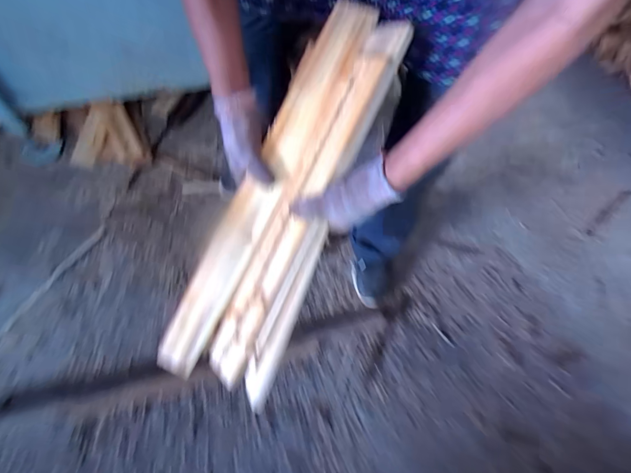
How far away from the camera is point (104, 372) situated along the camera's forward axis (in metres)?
0.72

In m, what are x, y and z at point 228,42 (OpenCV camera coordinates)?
(-0.117, -0.259, 0.433)

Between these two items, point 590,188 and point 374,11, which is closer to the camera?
point 374,11

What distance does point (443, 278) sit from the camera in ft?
3.11

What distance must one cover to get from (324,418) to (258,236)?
50.1 cm

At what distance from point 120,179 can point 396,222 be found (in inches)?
32.45

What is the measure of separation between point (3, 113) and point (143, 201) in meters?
0.36

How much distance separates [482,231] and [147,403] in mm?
1026

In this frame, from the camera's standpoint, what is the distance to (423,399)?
788 mm

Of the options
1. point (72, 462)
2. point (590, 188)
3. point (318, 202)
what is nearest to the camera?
point (318, 202)

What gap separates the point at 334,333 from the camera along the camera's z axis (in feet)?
2.75

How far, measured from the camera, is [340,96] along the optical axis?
454 millimetres

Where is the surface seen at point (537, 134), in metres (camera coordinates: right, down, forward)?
(0.839, -0.387, 1.281)

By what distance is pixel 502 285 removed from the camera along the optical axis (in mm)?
945

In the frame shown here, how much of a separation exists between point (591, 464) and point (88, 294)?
1.23m

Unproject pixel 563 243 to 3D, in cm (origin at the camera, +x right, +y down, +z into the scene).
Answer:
(75.8, 2.1, 103.7)

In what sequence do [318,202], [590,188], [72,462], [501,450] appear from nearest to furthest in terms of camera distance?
[318,202] → [72,462] → [501,450] → [590,188]

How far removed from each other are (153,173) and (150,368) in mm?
578

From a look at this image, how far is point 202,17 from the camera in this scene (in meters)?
0.41

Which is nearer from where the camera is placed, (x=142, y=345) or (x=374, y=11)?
(x=374, y=11)

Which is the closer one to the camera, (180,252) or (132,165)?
(180,252)

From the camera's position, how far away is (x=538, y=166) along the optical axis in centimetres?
119.7

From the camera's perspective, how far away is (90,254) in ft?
2.84
